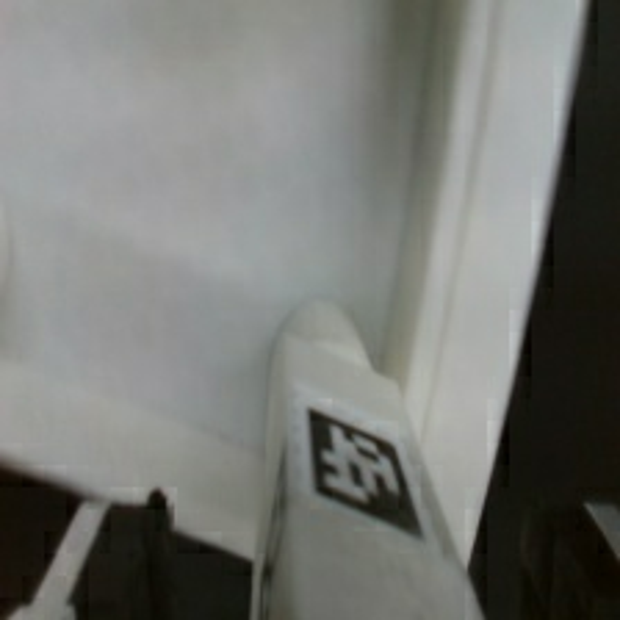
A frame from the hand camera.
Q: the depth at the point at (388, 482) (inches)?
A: 3.5 in
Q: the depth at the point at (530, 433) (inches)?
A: 6.1 in
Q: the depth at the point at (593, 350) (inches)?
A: 6.0 in
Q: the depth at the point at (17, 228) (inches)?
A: 5.3 in
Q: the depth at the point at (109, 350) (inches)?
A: 5.6 in
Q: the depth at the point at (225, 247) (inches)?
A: 5.5 in
